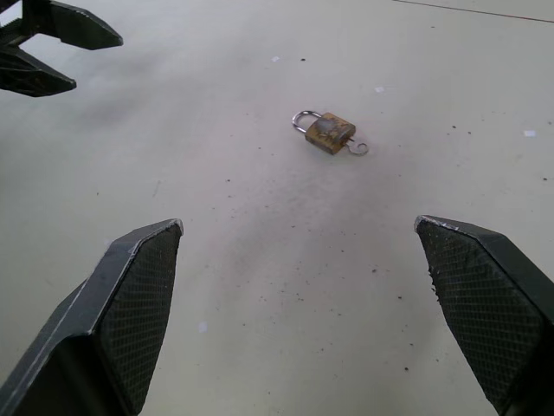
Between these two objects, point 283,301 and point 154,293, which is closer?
point 154,293

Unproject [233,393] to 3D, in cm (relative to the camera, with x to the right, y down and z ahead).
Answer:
(-1.6, 8.0, 15.1)

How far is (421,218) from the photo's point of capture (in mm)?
101

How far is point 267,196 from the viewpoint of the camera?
0.208 m

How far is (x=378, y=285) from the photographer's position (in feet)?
0.512

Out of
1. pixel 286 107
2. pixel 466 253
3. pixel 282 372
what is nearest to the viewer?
pixel 466 253

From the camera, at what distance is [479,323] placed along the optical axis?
7.3cm

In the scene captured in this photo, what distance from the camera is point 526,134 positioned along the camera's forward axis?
0.181 m

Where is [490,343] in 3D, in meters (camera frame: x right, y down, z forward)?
(0.045, 0.027, 0.070)

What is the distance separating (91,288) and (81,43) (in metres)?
0.275

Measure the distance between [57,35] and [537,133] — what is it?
333 mm

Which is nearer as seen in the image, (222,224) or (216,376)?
(216,376)

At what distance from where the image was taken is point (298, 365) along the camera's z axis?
0.487 feet

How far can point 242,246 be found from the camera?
19.4cm

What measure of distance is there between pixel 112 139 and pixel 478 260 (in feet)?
0.888

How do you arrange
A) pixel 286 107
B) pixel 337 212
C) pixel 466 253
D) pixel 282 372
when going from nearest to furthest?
pixel 466 253 < pixel 282 372 < pixel 337 212 < pixel 286 107

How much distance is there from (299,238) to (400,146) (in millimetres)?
80

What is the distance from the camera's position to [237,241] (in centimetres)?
19.7

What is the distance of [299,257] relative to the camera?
18.1cm

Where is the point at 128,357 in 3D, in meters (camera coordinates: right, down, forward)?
(-0.027, 0.028, 0.064)

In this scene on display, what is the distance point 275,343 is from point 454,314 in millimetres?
94

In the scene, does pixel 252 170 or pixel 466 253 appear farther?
pixel 252 170

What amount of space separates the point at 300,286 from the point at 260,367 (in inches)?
1.63
